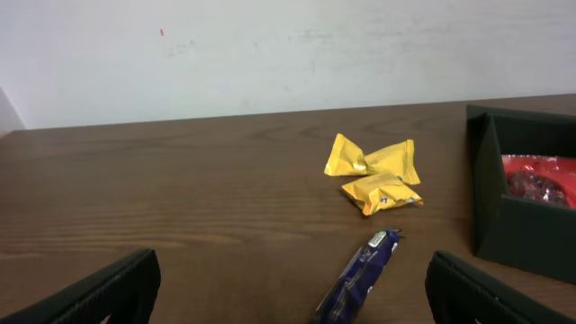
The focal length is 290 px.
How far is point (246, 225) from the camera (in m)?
0.335
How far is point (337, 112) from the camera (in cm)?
59.1
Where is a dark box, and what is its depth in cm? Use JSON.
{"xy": [525, 229], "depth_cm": 24.0}
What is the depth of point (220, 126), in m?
0.559
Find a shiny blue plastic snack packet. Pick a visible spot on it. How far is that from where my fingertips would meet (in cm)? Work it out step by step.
Where the fingertips would meet: at (286, 266), depth ≈ 9.5 cm
Shiny blue plastic snack packet: at (343, 301), depth ≈ 21.6 cm
Ahead = object depth − fingertip depth = 21.6 − 9.5 = 12.1 cm
Right of the fingertips ≈ 4.1 cm
Down from the fingertips ≈ 7.0 cm
Straight-line distance = √(ahead² + right² + down²) = √(12.1² + 4.1² + 7.0²) = 14.6 cm
